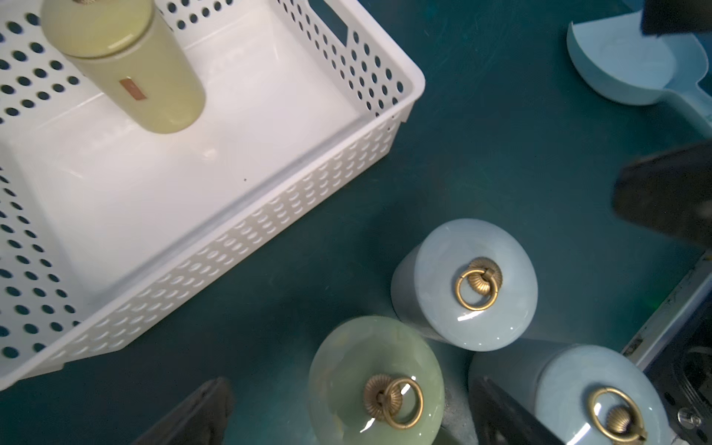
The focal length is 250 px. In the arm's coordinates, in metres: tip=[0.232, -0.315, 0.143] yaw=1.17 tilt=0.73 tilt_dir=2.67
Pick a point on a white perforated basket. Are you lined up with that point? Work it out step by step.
White perforated basket: pixel (134, 212)
Where the gripper would land if lowered vertically: (347, 360)
Error right in the picture ≈ -0.197 m
Error up in the picture ≈ 0.112 m
Picture right, in the arm's axes = (cos(yaw), sin(yaw)) = (cos(1.17), sin(1.17)) = (0.390, 0.921)
Picture up, in the arm's axes = (-sin(yaw), cos(yaw)) = (-0.921, 0.390)
Move = error right × picture right + error up × picture up = -0.197 × (0.390, 0.921) + 0.112 × (-0.921, 0.390) = (-0.180, -0.138) m
Target = tip + move = (0.232, -0.315) + (-0.180, -0.138) = (0.052, -0.453) m
Distance to move = √((-0.180)² + (-0.138)²) = 0.227 m
Lined up (within 0.02 m)? 0.227 ≥ 0.02, so no
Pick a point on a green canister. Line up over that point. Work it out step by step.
Green canister: pixel (115, 38)
Where the gripper would land if lowered vertically: (347, 360)
Error right in the picture ≈ -0.163 m
Error up in the picture ≈ 0.202 m
Picture right, in the arm's axes = (cos(yaw), sin(yaw)) = (cos(1.17), sin(1.17)) = (0.390, 0.921)
Picture up, in the arm's axes = (-sin(yaw), cos(yaw)) = (-0.921, 0.390)
Move = error right × picture right + error up × picture up = -0.163 × (0.390, 0.921) + 0.202 × (-0.921, 0.390) = (-0.250, -0.071) m
Target = tip + move = (0.232, -0.315) + (-0.250, -0.071) = (-0.018, -0.386) m
Distance to move = √((-0.250)² + (-0.071)²) = 0.260 m
Lined up already (within 0.02 m)? 0.260 ≥ 0.02, so no
